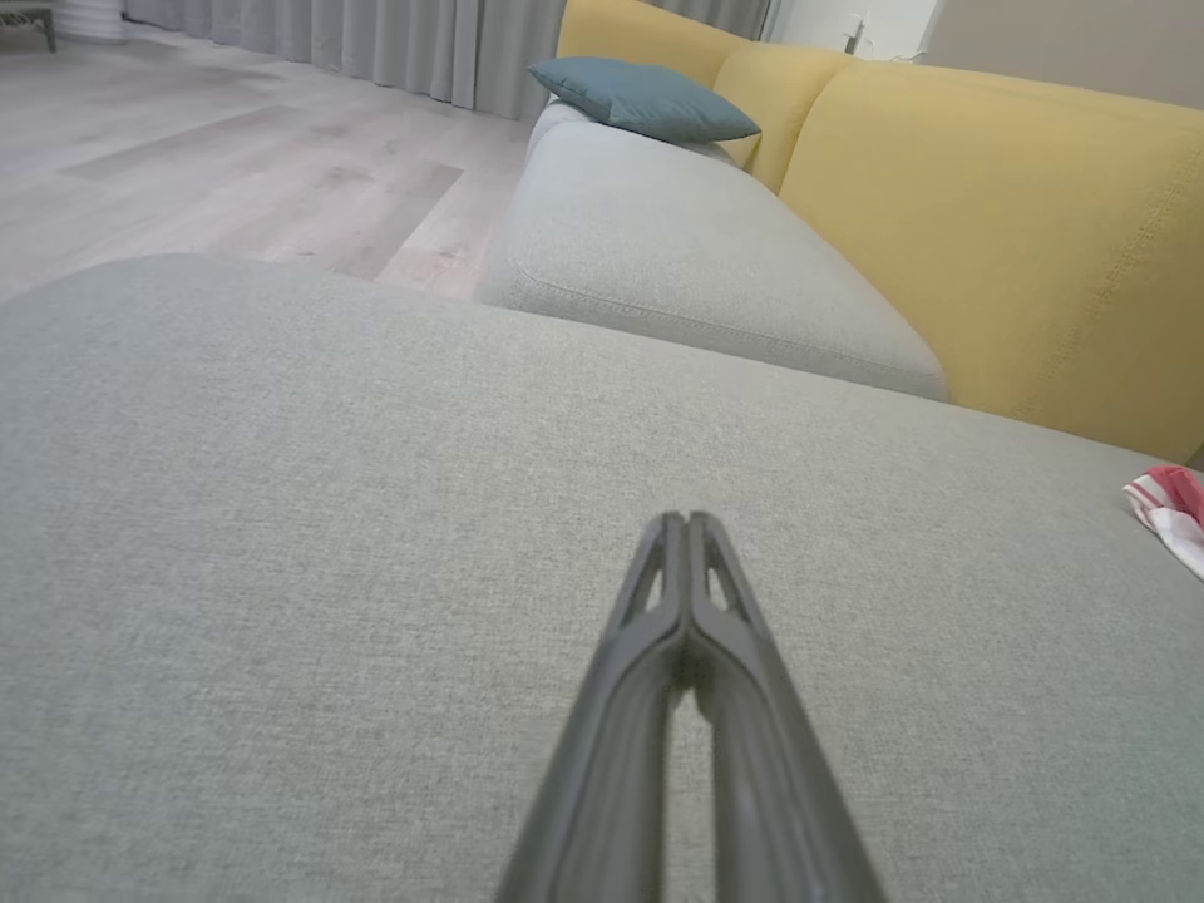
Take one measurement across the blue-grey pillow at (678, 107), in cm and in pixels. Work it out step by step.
Physical size: about 66.1 cm
Edges: (531, 65), (759, 131)
Apparent size = sqrt((759 - 531)^2 + (131 - 65)^2) = 237 px
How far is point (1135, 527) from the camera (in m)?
0.407
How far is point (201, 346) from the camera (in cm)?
29.7
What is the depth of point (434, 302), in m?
0.423
